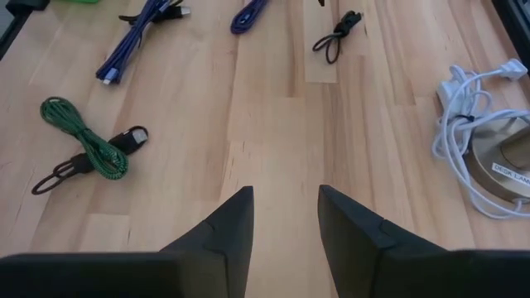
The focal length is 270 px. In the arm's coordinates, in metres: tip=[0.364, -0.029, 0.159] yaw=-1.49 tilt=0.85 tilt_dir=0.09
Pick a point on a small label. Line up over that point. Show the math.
Small label: pixel (498, 168)
Spot straight below the gripper: (277, 253)
Gap right in the image ≈ 0.230 m
Gap up in the image ≈ 0.080 m
Image right, in the arm's axes = (cos(yaw), sin(yaw)) = (cos(-1.49), sin(-1.49)) = (0.081, -0.997)
Image up, in the arm's axes = (-sin(yaw), cos(yaw)) = (0.997, 0.081)
Move = gap right · image right + gap up · image up = 0.230 · (0.081, -0.997) + 0.080 · (0.997, 0.081) = (0.098, -0.223) m
New position = tip + move = (0.364, -0.029) + (0.098, -0.223) = (0.462, -0.252) m
Length of the move = √(0.098² + (-0.223)²) = 0.244 m
Lined up before the move (within 0.02 m)? 0.244 ≥ 0.02, so no
